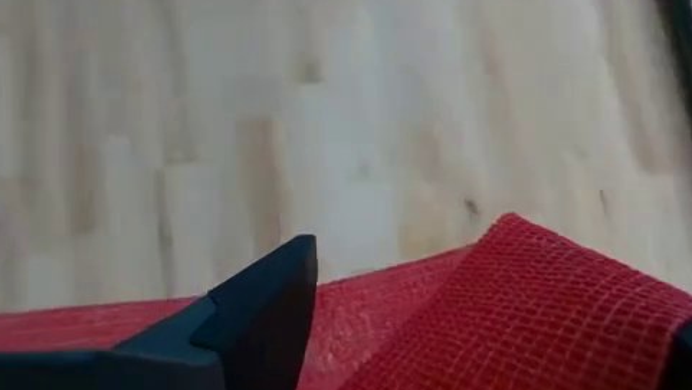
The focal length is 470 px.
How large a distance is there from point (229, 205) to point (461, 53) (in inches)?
10.12

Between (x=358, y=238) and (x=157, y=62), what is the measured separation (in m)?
0.26

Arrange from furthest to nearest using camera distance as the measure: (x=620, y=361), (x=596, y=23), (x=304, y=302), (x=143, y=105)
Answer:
(x=143, y=105) → (x=596, y=23) → (x=304, y=302) → (x=620, y=361)

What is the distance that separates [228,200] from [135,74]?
0.524 ft

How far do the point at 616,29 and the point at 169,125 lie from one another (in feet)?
1.41

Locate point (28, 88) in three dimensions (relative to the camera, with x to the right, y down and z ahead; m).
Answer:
(-0.318, -0.108, 0.483)

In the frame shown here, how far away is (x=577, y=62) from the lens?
1.319 ft

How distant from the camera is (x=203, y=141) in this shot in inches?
17.72

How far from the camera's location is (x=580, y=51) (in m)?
0.40

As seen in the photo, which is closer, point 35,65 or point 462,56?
point 462,56

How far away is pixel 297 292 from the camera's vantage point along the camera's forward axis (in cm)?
8.9

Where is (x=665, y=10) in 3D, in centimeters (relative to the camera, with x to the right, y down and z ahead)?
(29.3, -16.9, 39.3)

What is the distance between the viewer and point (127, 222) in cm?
45.5

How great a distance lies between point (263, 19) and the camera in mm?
451

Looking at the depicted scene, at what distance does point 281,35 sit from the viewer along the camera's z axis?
0.45m

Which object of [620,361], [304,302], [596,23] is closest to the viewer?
[620,361]

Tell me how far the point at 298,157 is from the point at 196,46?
0.15 m

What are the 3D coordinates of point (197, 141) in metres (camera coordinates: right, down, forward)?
(-0.140, -0.051, 0.451)

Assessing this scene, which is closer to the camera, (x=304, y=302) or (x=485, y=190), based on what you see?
(x=304, y=302)

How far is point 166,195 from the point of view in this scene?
451mm

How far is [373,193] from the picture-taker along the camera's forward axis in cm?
42.1

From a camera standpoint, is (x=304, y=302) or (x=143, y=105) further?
(x=143, y=105)

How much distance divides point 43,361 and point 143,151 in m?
0.46
